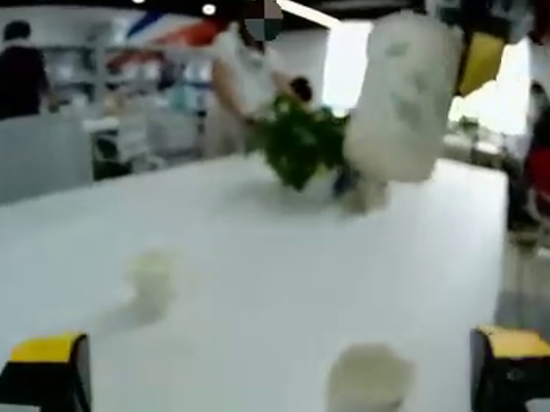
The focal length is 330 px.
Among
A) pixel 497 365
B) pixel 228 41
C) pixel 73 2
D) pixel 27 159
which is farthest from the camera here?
pixel 73 2

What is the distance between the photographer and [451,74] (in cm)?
16.2

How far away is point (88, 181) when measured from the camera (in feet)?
3.524

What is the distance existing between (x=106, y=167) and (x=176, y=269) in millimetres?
2495

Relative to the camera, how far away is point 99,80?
4.402 metres

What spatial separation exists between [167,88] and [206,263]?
513.1 centimetres

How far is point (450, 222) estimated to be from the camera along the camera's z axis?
2.962 ft

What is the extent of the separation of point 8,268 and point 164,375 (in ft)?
1.424

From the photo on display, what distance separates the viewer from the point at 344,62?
5.865m

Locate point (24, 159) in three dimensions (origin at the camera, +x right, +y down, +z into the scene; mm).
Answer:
(-823, -144, 868)

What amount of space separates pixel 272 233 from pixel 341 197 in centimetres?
33.0

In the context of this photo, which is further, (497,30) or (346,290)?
(346,290)

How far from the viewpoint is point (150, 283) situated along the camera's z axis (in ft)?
1.454

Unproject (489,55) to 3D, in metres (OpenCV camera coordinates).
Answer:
(0.133, -0.091, 0.161)

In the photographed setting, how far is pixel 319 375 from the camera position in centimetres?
38.2

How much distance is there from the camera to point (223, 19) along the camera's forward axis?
19.255 feet

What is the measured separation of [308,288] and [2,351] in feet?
1.677

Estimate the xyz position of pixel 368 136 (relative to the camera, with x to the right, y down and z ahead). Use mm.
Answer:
(50, -37, 172)

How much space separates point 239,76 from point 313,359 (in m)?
1.539

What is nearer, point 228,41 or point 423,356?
point 423,356

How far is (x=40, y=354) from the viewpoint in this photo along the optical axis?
7.9cm

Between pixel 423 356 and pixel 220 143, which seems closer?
pixel 423 356

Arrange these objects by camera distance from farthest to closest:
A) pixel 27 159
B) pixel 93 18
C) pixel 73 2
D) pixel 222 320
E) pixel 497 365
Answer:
pixel 93 18 > pixel 73 2 > pixel 27 159 > pixel 222 320 > pixel 497 365
